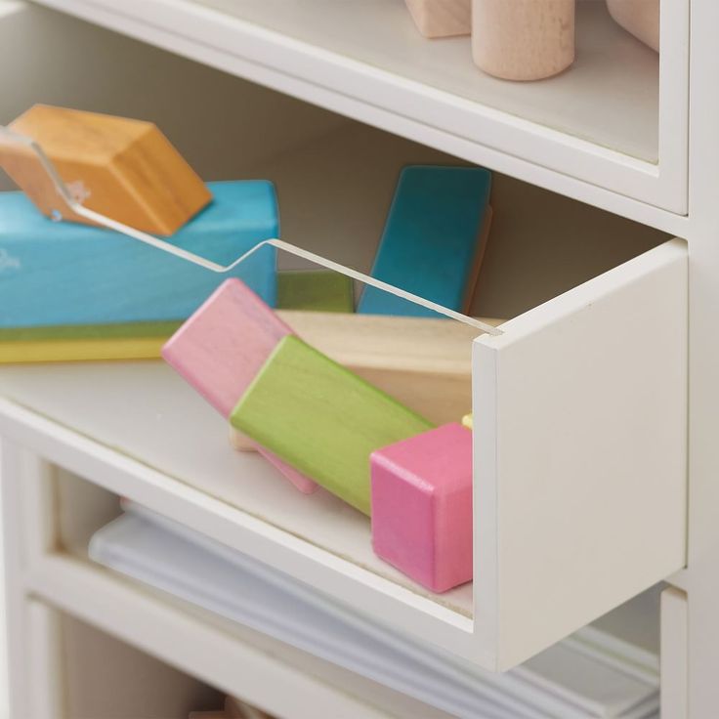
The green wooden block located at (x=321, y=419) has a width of three centimetres.
